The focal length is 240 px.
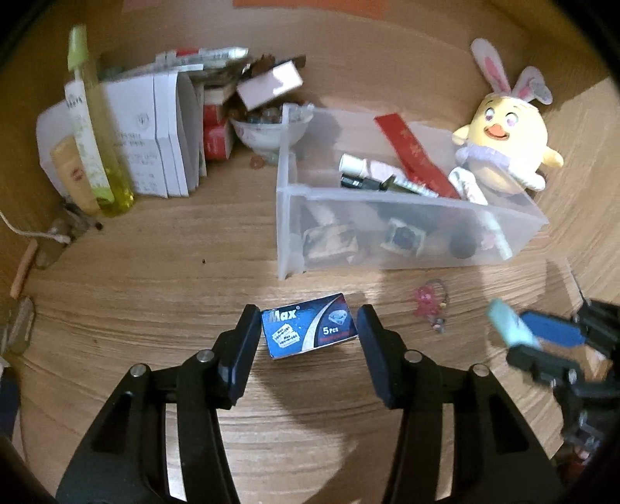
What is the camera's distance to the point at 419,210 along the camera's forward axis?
131 mm

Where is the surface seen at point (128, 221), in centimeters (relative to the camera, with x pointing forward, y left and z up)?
(19.6, 19.1, 3.1)

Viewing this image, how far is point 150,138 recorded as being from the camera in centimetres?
16.9

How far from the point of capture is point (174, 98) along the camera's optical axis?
14.5 centimetres

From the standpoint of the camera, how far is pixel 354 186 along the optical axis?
8.44 inches

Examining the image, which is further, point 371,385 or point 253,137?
point 253,137

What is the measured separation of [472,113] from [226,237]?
47.8 centimetres

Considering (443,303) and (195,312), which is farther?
(443,303)

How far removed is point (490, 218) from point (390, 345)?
13.5 centimetres

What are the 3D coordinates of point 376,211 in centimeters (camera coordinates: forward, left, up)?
(13.1, -3.8, 2.2)

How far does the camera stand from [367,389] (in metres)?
0.124

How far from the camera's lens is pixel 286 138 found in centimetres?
15.4

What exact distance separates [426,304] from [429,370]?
11.4 cm

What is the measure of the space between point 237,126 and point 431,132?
23.5 cm

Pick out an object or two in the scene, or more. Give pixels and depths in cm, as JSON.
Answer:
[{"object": "tabletop", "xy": [155, 279], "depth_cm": 15.9}]

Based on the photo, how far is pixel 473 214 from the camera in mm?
137

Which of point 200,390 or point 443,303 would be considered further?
point 443,303

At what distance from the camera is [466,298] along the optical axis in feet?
0.566
